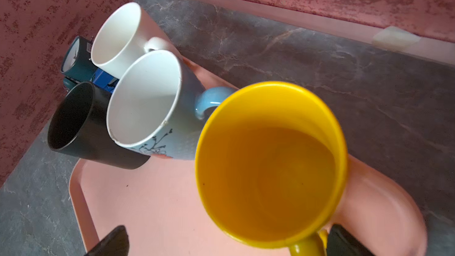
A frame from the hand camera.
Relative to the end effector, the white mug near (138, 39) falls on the left.
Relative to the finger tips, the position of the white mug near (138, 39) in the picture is higher.
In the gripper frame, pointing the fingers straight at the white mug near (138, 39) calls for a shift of 0.09 meters to the left and 0.06 meters up.
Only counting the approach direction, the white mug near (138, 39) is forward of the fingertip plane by 0.17 meters.
